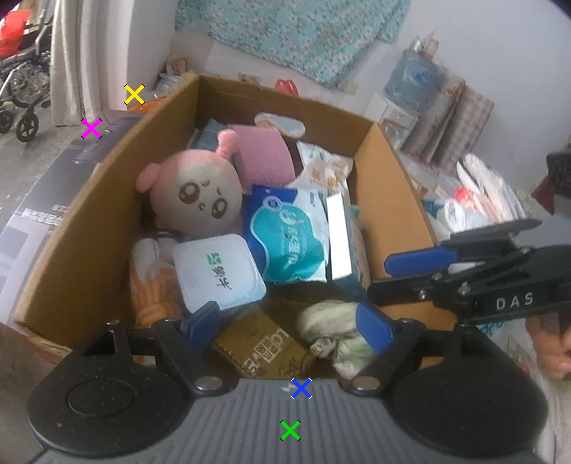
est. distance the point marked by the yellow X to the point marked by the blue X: 163.4 cm
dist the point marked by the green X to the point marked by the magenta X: 67.6 cm
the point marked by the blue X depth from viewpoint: 6.0 cm
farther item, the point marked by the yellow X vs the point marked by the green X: the point marked by the yellow X
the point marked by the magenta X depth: 44.8 cm
